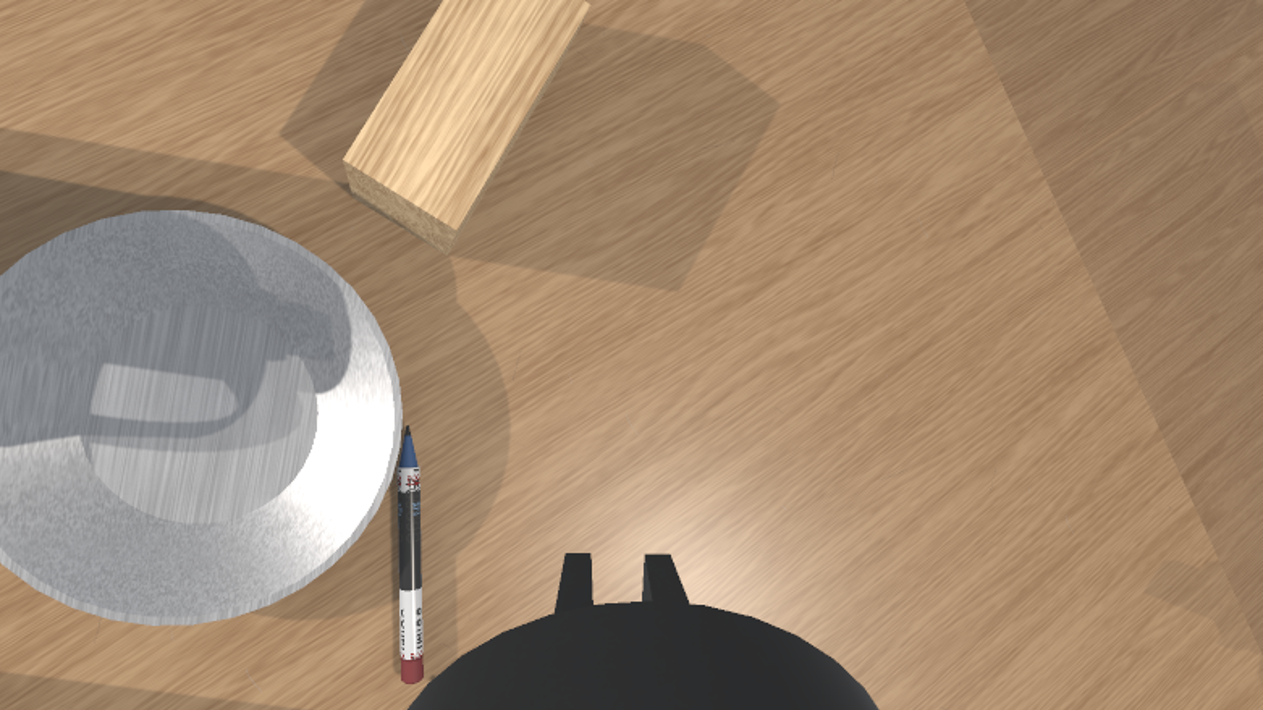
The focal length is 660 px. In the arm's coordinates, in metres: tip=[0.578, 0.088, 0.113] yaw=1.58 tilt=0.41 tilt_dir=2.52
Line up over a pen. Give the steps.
Pen: pixel (409, 563)
Going straight down, the gripper lands at: (506, 480)
Error right in the image ≈ -0.041 m
Error up in the image ≈ -0.032 m
Image right, in the arm's axes = (cos(yaw), sin(yaw)) = (cos(1.58), sin(1.58)) = (-0.009, 1.000)
Image up, in the arm's axes = (-sin(yaw), cos(yaw)) = (-1.000, -0.009)
Move = error right × image right + error up × image up = -0.041 × (-0.009, 1.000) + (-0.032) × (-1.000, -0.009) = (0.032, -0.041) m
New position = tip + move = (0.578, 0.088) + (0.032, -0.041) = (0.610, 0.047) m
Length of the move = √(0.032² + (-0.041)²) = 0.052 m
Lined up to begin with (within 0.02 m)? 0.052 ≥ 0.02, so no
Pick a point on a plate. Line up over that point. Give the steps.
Plate: pixel (168, 418)
Going straight down, the gripper lands at: (506, 480)
Error right in the image ≈ -0.131 m
Error up in the image ≈ 0.028 m
Image right, in the arm's axes = (cos(yaw), sin(yaw)) = (cos(1.58), sin(1.58)) = (-0.009, 1.000)
Image up, in the arm's axes = (-sin(yaw), cos(yaw)) = (-1.000, -0.009)
Move = error right × image right + error up × image up = -0.131 × (-0.009, 1.000) + 0.028 × (-1.000, -0.009) = (-0.027, -0.131) m
New position = tip + move = (0.578, 0.088) + (-0.027, -0.131) = (0.551, -0.043) m
Length of the move = √((-0.027)² + (-0.131)²) = 0.134 m
Lined up to begin with (within 0.02 m)? 0.134 ≥ 0.02, so no
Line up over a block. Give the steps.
Block: pixel (458, 110)
Going straight down, the gripper lands at: (506, 480)
Error right in the image ≈ -0.027 m
Error up in the image ≈ 0.140 m
Image right, in the arm's axes = (cos(yaw), sin(yaw)) = (cos(1.58), sin(1.58)) = (-0.009, 1.000)
Image up, in the arm's axes = (-sin(yaw), cos(yaw)) = (-1.000, -0.009)
Move = error right × image right + error up × image up = -0.027 × (-0.009, 1.000) + 0.140 × (-1.000, -0.009) = (-0.140, -0.028) m
New position = tip + move = (0.578, 0.088) + (-0.140, -0.028) = (0.438, 0.060) m
Length of the move = √((-0.140)² + (-0.028)²) = 0.143 m
Lined up to begin with (within 0.02 m)? 0.143 ≥ 0.02, so no
